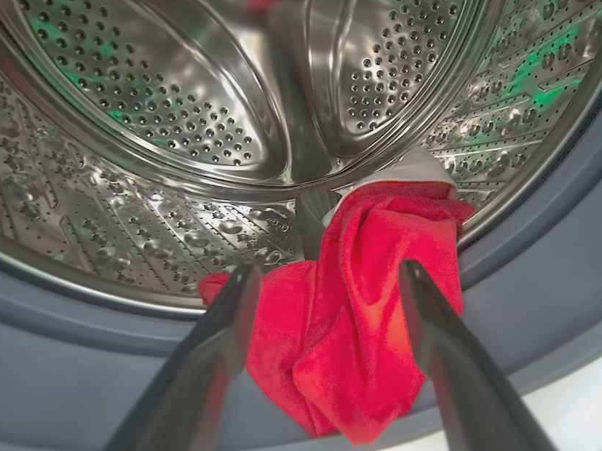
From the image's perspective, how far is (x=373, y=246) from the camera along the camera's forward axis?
0.181 m

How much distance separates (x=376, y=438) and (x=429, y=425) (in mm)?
24

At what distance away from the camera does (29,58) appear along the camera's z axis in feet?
1.199

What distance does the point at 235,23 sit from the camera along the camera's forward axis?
1.166 feet

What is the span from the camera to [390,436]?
0.488 feet

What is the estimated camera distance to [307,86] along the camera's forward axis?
1.295 feet

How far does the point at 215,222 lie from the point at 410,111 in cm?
26.7

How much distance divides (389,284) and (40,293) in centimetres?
15.9

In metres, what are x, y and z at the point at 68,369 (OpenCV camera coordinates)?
(-0.094, 0.059, 0.152)

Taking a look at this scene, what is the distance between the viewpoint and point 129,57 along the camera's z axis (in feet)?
1.229

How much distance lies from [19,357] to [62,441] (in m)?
0.037

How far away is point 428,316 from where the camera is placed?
0.078m

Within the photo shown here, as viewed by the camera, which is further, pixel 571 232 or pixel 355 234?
pixel 355 234

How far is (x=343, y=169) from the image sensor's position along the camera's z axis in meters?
0.464

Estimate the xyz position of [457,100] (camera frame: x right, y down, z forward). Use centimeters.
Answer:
(17.4, -13.9, 38.4)

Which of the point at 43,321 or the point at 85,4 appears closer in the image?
the point at 43,321

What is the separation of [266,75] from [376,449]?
1.165 ft

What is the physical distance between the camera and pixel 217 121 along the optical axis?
0.420m

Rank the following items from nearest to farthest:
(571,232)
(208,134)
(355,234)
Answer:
1. (571,232)
2. (355,234)
3. (208,134)

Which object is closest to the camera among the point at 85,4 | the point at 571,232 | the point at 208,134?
the point at 571,232

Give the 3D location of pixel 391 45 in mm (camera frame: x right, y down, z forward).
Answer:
(99, -196, 382)

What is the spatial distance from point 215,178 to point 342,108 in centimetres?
18.3

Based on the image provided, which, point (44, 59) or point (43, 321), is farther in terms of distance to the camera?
point (44, 59)
